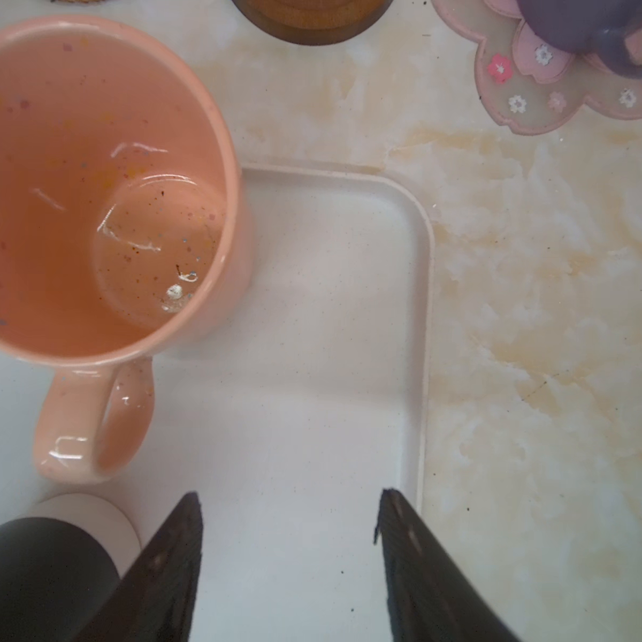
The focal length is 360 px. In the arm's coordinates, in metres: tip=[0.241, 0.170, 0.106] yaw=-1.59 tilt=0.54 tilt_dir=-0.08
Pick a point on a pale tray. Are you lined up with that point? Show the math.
Pale tray: at (287, 429)
Where the gripper would land: (282, 430)
Offset right in the image ≈ 0.002 m
Offset up in the image ≈ 0.000 m
Image right, in the arm's axes = (cos(yaw), sin(yaw)) = (cos(-1.59), sin(-1.59)) = (-0.019, -1.000)
Image up, in the arm's axes = (-sin(yaw), cos(yaw)) = (1.000, -0.019)
Move = offset right · image right + offset up · image up = 0.002 · (-0.019, -1.000) + 0.000 · (1.000, -0.019) = (0.000, -0.002) m
New position = tip + move = (0.241, 0.170) + (0.000, -0.002) = (0.241, 0.168) m
Distance to move = √(0.000² + (-0.002)²) = 0.002 m
Lined up (within 0.02 m)? 0.002 < 0.02, so yes
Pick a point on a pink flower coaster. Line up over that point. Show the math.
Pink flower coaster: at (536, 83)
Where the gripper would land: (282, 430)
Offset right in the image ≈ 0.145 m
Offset up in the image ≈ 0.182 m
Image right, in the arm's axes = (cos(yaw), sin(yaw)) = (cos(-1.59), sin(-1.59)) = (-0.019, -1.000)
Image up, in the arm's axes = (-sin(yaw), cos(yaw)) = (1.000, -0.019)
Move = offset right · image right + offset up · image up = 0.145 · (-0.019, -1.000) + 0.182 · (1.000, -0.019) = (0.179, -0.148) m
New position = tip + move = (0.241, 0.170) + (0.179, -0.148) = (0.420, 0.022) m
Distance to move = √(0.179² + (-0.148)²) = 0.232 m
Already lined up (within 0.02 m)? 0.232 ≥ 0.02, so no
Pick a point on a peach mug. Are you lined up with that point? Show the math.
Peach mug: at (105, 183)
Where the gripper would land: (282, 430)
Offset right in the image ≈ -0.085 m
Offset up in the image ≈ 0.110 m
Image right, in the arm's axes = (cos(yaw), sin(yaw)) = (cos(-1.59), sin(-1.59)) = (-0.019, -1.000)
Image up, in the arm's axes = (-sin(yaw), cos(yaw)) = (1.000, -0.019)
Move = offset right · image right + offset up · image up = -0.085 · (-0.019, -1.000) + 0.110 · (1.000, -0.019) = (0.112, 0.083) m
New position = tip + move = (0.241, 0.170) + (0.112, 0.083) = (0.353, 0.253) m
Distance to move = √(0.112² + 0.083²) = 0.139 m
Lined up (within 0.02 m)? 0.139 ≥ 0.02, so no
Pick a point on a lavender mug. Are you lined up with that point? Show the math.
Lavender mug: at (579, 25)
Where the gripper would land: (282, 430)
Offset right in the image ≈ 0.150 m
Offset up in the image ≈ 0.195 m
Image right, in the arm's axes = (cos(yaw), sin(yaw)) = (cos(-1.59), sin(-1.59)) = (-0.019, -1.000)
Image up, in the arm's axes = (-sin(yaw), cos(yaw)) = (1.000, -0.019)
Move = offset right · image right + offset up · image up = 0.150 · (-0.019, -1.000) + 0.195 · (1.000, -0.019) = (0.192, -0.154) m
New position = tip + move = (0.241, 0.170) + (0.192, -0.154) = (0.433, 0.016) m
Distance to move = √(0.192² + (-0.154)²) = 0.246 m
Lined up (within 0.02 m)? 0.246 ≥ 0.02, so no
